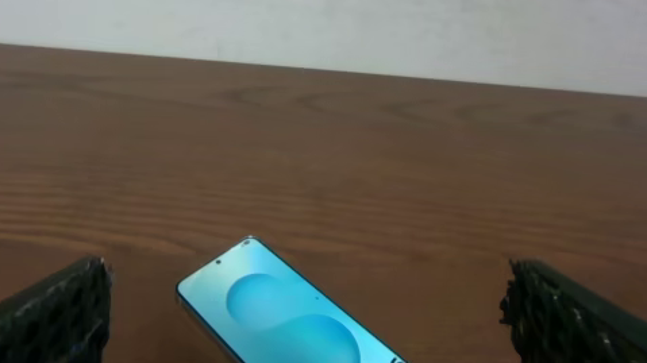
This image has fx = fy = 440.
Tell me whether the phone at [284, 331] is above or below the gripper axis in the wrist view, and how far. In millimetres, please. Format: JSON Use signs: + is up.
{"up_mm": -150}
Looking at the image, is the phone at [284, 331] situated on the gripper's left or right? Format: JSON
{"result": "left"}
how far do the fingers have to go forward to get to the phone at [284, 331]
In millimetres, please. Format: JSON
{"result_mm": 109}
